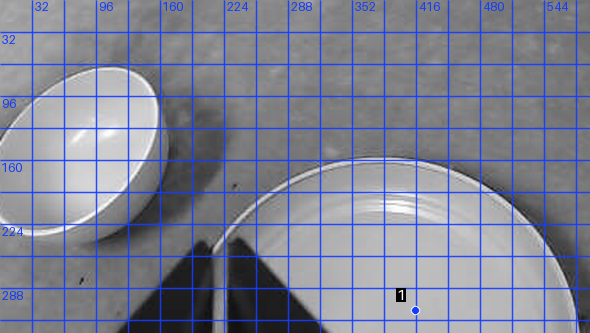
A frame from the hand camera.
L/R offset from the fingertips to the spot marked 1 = Right by 4in.
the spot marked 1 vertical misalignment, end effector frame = Down by 7in.
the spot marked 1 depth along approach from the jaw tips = 8in.
